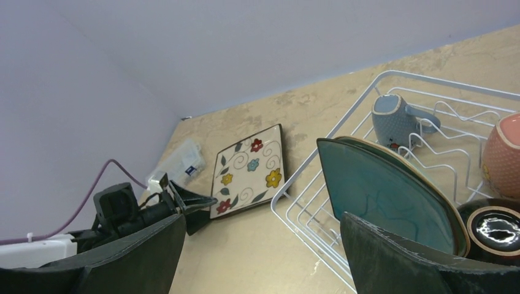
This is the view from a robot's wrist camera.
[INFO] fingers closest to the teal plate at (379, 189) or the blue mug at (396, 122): the teal plate
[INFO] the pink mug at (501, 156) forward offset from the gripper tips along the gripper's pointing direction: 12.1 cm
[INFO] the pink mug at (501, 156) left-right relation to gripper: right
